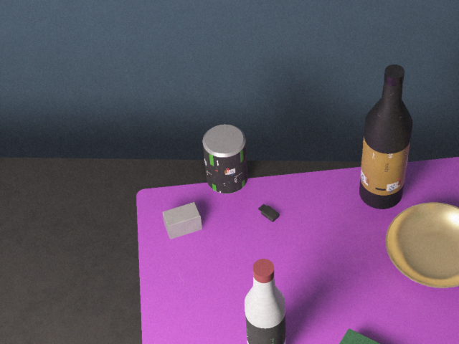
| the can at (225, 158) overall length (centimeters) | 12 |
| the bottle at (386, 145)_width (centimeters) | 7 |
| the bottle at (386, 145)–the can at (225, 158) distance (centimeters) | 27 |
